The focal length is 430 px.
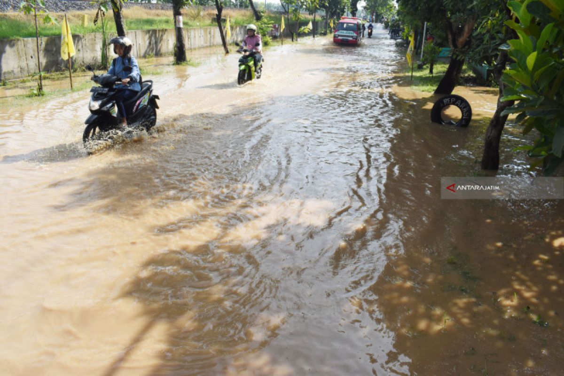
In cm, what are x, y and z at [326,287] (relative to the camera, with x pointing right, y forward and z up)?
(39, 378, -87)

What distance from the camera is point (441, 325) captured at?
10.8ft

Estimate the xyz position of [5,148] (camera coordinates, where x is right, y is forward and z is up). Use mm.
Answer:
(-4531, 7066, 644)

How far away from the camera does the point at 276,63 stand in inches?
772

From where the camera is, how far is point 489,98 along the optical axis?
39.5ft

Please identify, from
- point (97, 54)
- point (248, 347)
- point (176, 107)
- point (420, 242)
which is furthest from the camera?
point (97, 54)

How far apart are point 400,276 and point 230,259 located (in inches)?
63.1

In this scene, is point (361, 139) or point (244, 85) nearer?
point (361, 139)

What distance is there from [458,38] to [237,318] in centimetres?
1018

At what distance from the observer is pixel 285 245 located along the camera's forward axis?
4.45m

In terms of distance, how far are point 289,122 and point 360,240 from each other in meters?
4.94

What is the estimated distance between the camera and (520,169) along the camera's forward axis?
255 inches

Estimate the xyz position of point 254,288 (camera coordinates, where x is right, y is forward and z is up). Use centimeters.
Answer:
(-23, 374, -87)

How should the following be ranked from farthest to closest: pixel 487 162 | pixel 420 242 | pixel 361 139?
pixel 361 139, pixel 487 162, pixel 420 242

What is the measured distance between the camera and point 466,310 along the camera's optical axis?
11.3ft

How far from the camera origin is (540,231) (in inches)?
185

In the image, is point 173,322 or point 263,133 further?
point 263,133

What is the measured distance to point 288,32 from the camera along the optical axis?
41.1m

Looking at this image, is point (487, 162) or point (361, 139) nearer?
point (487, 162)

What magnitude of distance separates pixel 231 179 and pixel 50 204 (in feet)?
7.44

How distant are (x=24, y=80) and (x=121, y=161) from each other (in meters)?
8.57

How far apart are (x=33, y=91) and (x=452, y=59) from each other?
37.0ft

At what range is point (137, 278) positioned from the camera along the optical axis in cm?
382
